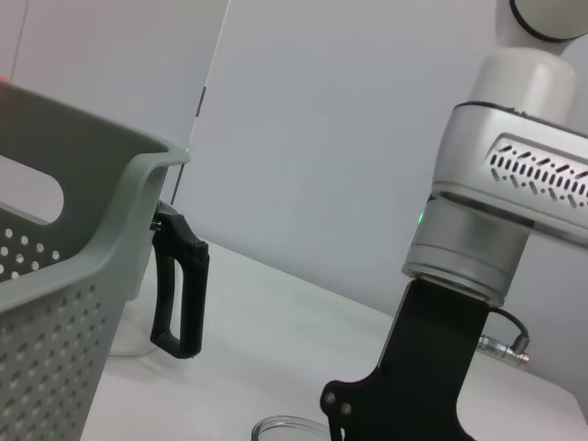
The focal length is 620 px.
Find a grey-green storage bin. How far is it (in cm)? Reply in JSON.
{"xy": [22, 343], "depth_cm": 19.7}
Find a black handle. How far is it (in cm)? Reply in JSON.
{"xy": [174, 240], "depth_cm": 46.2}
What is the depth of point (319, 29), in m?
0.828
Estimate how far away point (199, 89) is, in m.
0.874
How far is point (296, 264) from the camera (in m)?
0.886
